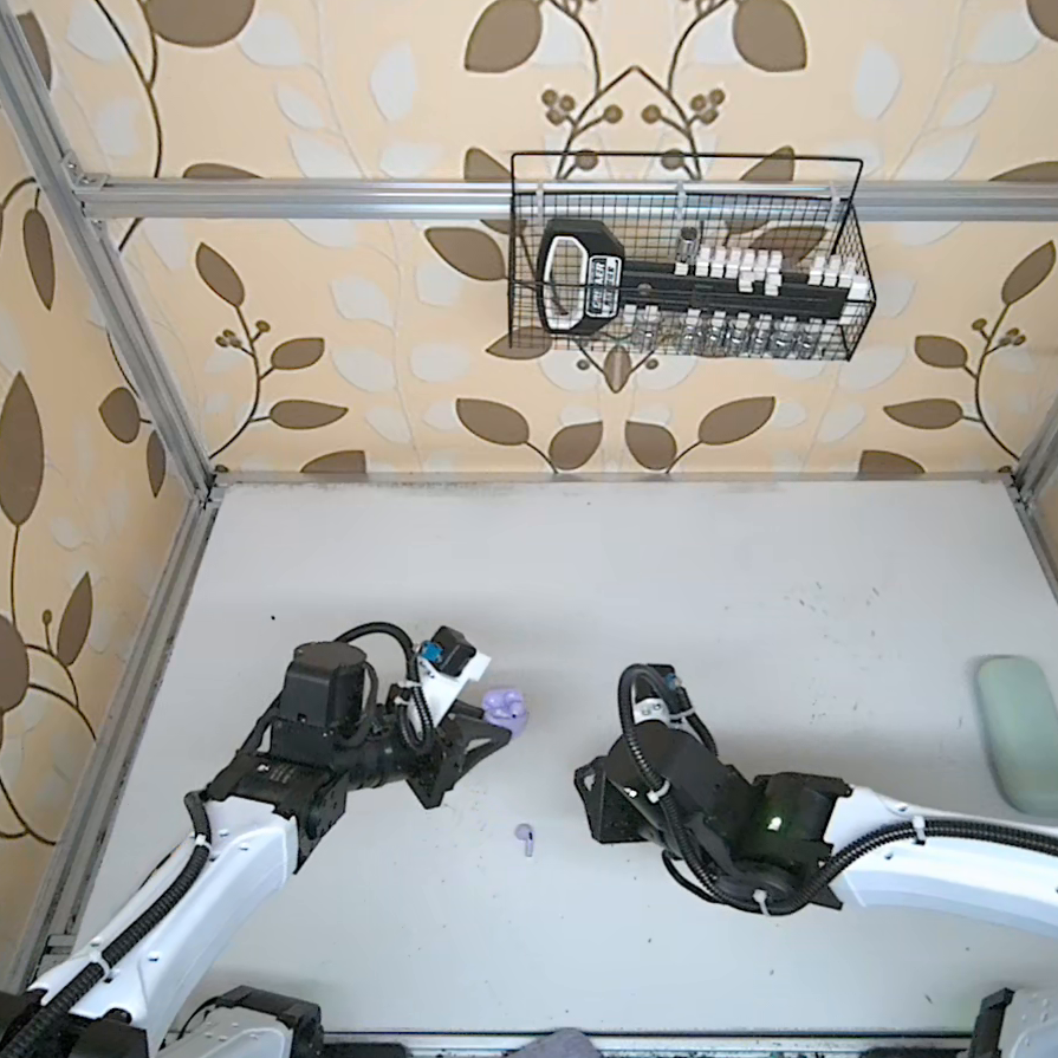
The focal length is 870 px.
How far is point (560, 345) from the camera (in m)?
1.132
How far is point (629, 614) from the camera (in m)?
1.092
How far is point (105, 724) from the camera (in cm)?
104.4
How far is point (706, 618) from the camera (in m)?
1.098
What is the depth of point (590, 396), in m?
1.154
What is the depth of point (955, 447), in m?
1.217
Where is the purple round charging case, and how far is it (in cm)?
(505, 706), 82.0 cm
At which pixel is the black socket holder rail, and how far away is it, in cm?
(748, 302), 84.0 cm
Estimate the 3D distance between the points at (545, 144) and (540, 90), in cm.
5.4
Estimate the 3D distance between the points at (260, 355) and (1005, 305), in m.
0.922
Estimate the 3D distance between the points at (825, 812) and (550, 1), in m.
0.749
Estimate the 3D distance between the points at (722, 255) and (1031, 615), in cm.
62.8
